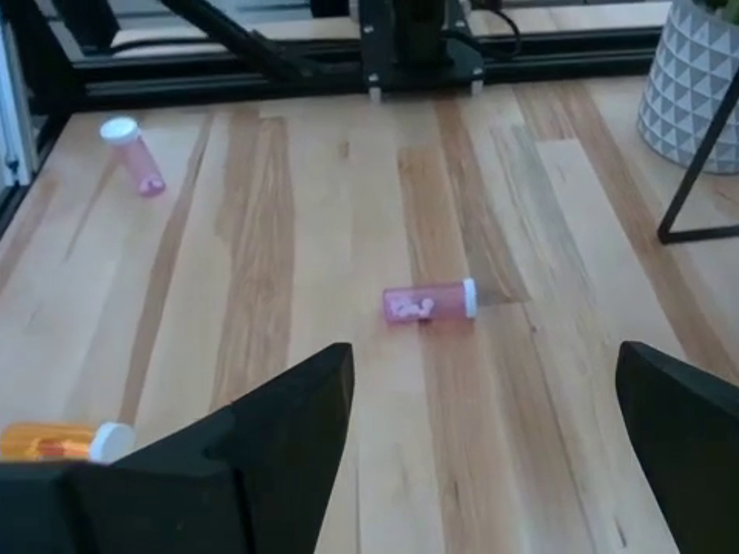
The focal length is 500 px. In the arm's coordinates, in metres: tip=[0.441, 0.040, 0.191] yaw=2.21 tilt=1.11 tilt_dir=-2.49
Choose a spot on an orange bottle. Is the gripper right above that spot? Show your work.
Orange bottle: pixel (30, 440)
Spot straight below the gripper: below the picture
Offset right in the picture ~ -0.246 m
Offset up in the picture ~ 0.061 m
Picture right, in the arm's axes = (cos(yaw), sin(yaw)) = (cos(2.21), sin(2.21)) = (-0.597, 0.803)
Picture up, in the arm's axes = (-sin(yaw), cos(yaw)) = (-0.803, -0.597)
Move = offset right * picture right + offset up * picture up = -0.246 * (-0.597, 0.803) + 0.061 * (-0.803, -0.597) = (0.098, -0.234) m
New position = tip + move = (0.441, 0.040) + (0.098, -0.234) = (0.539, -0.194) m
Distance to move = sqrt(0.098**2 + (-0.234)**2) = 0.254 m
Lined up (within 0.02 m)? 0.254 >= 0.02, so no
